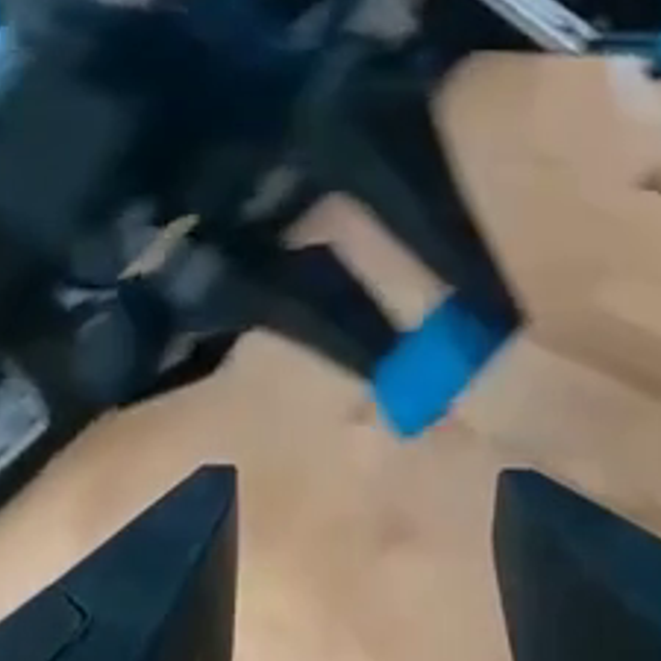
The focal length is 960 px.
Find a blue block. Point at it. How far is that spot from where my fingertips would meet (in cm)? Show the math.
Where the fingertips would meet: pixel (377, 520), depth ~ 11.0 cm
Blue block: pixel (436, 362), depth ~ 25.2 cm
Forward = object depth - fingertip depth = 25.2 - 11.0 = 14.2 cm
Right of the fingertips ~ 2.9 cm
Down from the fingertips ~ -1.7 cm
Total distance = sqrt(forward**2 + right**2 + down**2) = sqrt(14.2**2 + 2.9**2 + (-1.7)**2) = 14.6 cm
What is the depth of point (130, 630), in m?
0.067
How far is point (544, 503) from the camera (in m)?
0.096
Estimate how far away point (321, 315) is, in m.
0.274
